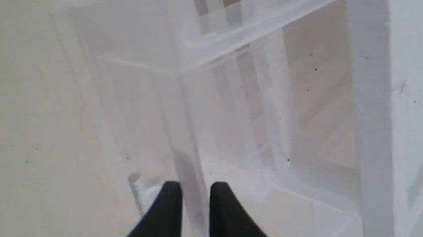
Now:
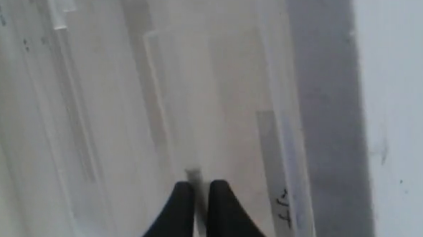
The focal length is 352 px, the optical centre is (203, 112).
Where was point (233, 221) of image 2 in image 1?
on the gripper
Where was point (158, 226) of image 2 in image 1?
on the gripper
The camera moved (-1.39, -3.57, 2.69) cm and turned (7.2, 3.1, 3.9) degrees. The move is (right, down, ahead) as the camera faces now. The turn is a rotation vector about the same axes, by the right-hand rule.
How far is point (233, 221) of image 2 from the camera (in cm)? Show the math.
Match in image 1: it moves with the camera, so can't triangulate
Depth by eye ≈ 8.9 cm
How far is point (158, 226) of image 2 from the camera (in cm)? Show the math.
Match in image 1: it moves with the camera, so can't triangulate
Depth by eye ≈ 8.6 cm
